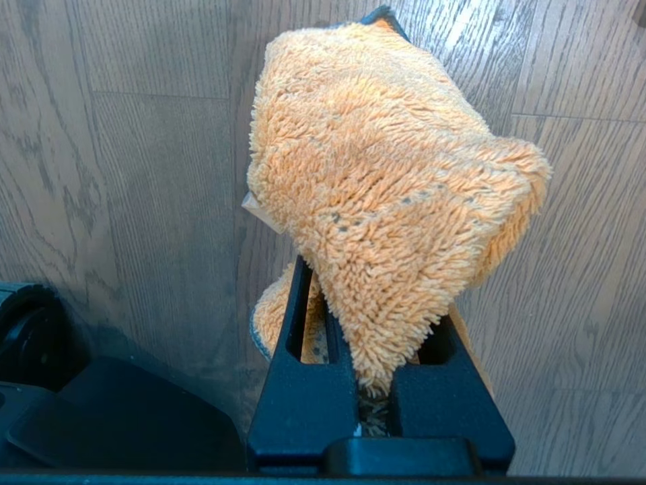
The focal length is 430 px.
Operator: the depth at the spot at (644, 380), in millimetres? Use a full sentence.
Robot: The distance between the lens and the spot at (644, 380) is 509 millimetres.
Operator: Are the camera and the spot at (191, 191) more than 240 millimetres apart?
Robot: Yes.
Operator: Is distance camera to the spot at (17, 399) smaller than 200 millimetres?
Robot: No.
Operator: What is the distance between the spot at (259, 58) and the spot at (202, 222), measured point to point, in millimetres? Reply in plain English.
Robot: Straight-line distance, the spot at (259, 58) to the spot at (202, 222): 169 millimetres.
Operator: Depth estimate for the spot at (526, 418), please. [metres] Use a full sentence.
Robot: The spot at (526, 418) appears at a camera distance of 0.541 metres.
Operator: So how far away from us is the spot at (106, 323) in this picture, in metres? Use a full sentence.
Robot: The spot at (106, 323) lies at roughly 0.500 metres from the camera.
